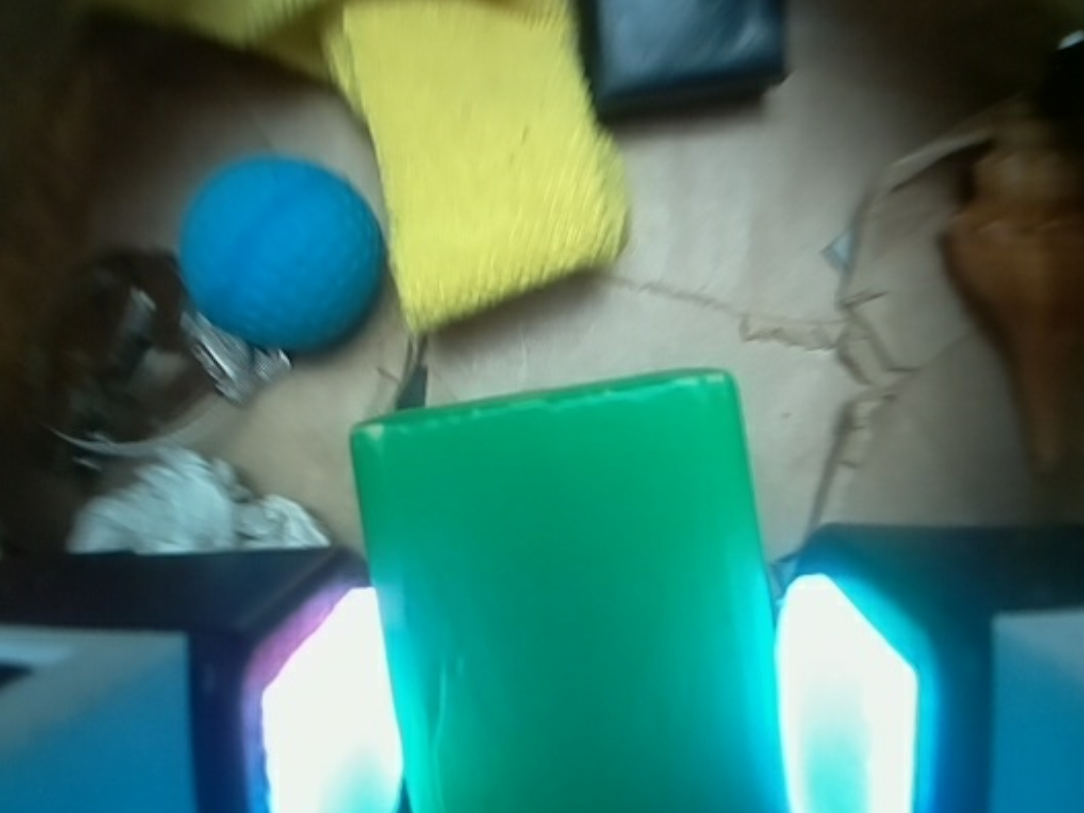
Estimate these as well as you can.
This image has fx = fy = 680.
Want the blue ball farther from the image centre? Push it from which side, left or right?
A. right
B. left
A. right
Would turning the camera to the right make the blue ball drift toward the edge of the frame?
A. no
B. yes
B. yes
